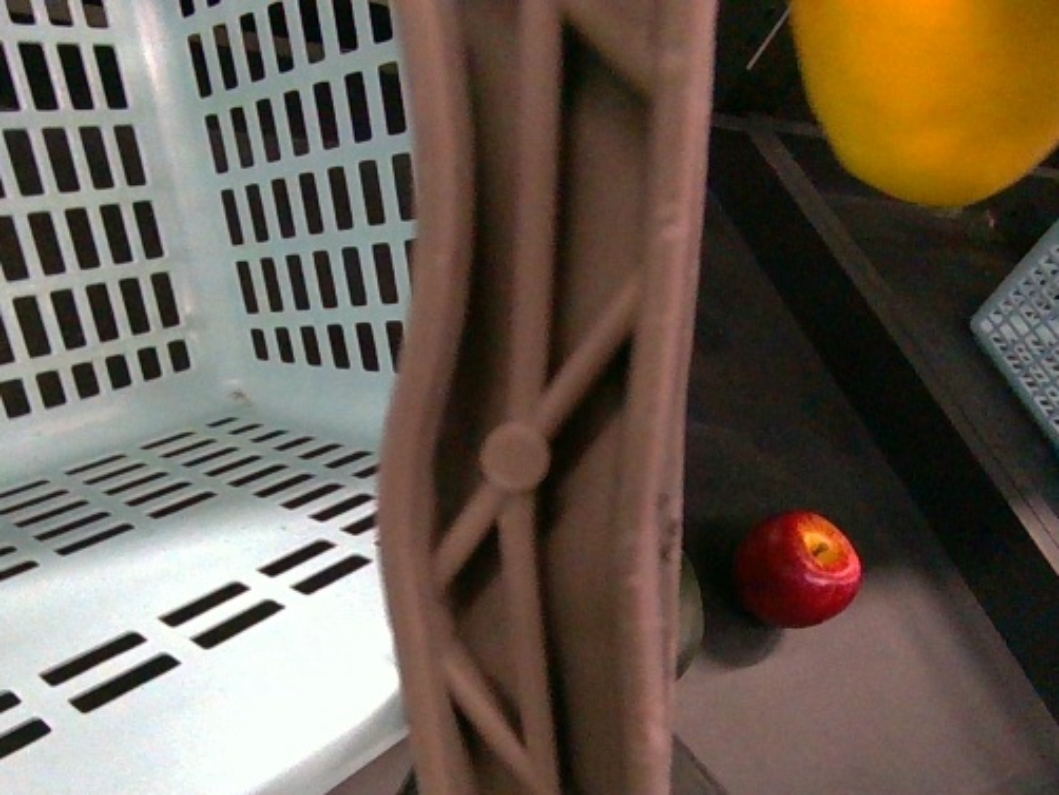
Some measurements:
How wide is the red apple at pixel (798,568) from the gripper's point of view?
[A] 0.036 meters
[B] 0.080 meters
B

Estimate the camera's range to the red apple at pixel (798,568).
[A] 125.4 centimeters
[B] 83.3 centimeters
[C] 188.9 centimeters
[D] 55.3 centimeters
D

